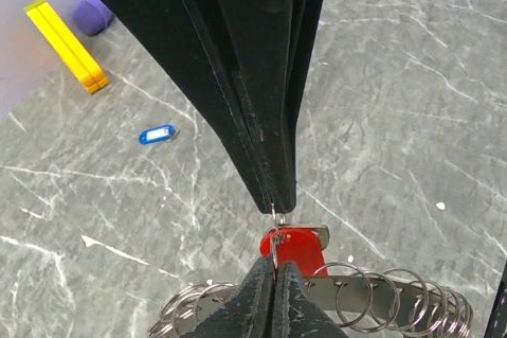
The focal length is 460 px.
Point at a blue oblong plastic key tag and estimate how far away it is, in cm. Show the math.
Pixel: (160, 132)
Edge pixels: (139, 138), (175, 129)
Size in the image = sqrt((175 - 139)^2 + (138 - 129)^2) = 37 px
Physical size: about 4.9 cm
Depth = focal length * physical size / size in the image = 460 * 4.9 / 37 = 60.9 cm
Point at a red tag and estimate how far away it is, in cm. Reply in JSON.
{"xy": [301, 243], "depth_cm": 16.9}
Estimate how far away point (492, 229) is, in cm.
43.5
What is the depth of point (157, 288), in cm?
46.8
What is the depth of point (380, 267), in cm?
43.5
